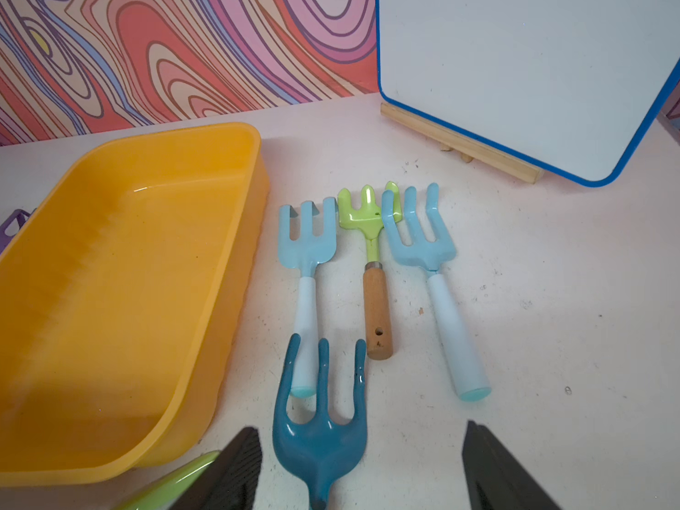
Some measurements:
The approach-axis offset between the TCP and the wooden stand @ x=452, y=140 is 0.321 m.
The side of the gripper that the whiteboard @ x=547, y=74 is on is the right.
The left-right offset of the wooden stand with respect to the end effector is 0.097 m right.
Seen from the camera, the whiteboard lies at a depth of 0.265 m.
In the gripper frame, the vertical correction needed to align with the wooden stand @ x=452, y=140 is 0.051 m up.
